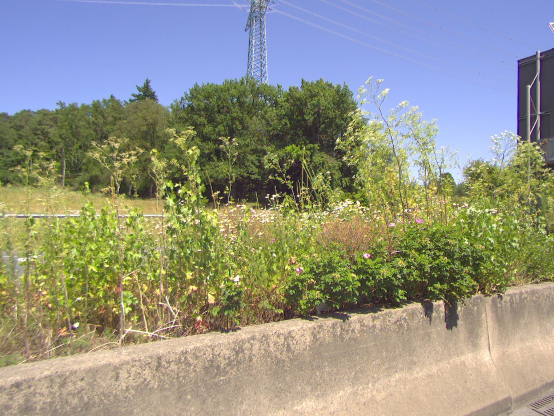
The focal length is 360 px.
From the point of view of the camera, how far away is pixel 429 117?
10.5 feet

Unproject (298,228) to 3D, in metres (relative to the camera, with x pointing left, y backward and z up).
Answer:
(-0.18, -2.91, -0.16)

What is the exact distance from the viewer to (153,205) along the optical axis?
196 cm

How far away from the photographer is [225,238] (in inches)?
105

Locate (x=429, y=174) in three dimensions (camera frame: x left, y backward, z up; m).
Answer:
(-1.38, -3.34, 0.29)

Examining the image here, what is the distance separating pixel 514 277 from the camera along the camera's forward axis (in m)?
3.76

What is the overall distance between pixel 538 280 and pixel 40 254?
472 centimetres

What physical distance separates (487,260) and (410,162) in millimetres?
1082

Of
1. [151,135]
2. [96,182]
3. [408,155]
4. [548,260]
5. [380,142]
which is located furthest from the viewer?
[96,182]

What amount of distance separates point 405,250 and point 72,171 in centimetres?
8536

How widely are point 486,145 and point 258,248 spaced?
11.8ft

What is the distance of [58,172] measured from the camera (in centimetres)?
7577

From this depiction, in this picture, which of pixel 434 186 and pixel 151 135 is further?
pixel 151 135

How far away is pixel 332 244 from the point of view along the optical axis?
103 inches

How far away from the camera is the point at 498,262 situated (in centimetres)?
343

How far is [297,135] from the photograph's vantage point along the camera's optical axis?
52802 mm

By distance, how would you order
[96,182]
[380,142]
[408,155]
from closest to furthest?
1. [408,155]
2. [380,142]
3. [96,182]

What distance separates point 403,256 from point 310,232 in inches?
29.9

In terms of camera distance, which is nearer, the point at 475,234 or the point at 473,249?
the point at 473,249

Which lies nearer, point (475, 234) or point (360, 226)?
point (360, 226)

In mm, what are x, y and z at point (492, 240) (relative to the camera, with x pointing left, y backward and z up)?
(-2066, -3575, -297)

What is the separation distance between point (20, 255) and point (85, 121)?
87425 mm

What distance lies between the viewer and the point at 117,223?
230 centimetres
